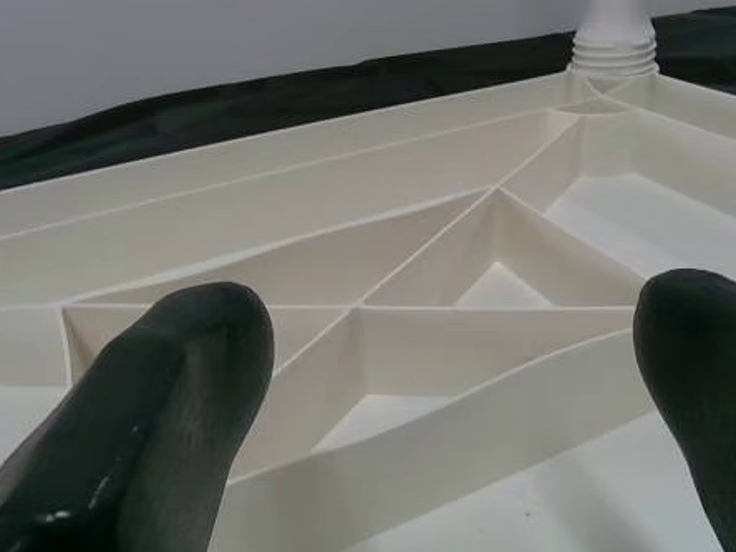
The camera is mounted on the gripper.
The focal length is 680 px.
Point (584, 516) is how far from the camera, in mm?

In camera coordinates, point (584, 516) has a depth of 167 millimetres.

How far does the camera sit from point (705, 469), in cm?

The depth of point (705, 469) is 8.6 centimetres.

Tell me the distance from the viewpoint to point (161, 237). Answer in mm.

Seen from the camera, point (161, 237) lies at a depth of 283 millimetres.

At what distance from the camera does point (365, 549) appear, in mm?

The depth of point (365, 549) is 169 millimetres.

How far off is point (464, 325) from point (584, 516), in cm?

distance from point (584, 516) to point (464, 325) is roughly 5.8 centimetres

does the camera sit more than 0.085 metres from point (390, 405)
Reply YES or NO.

YES

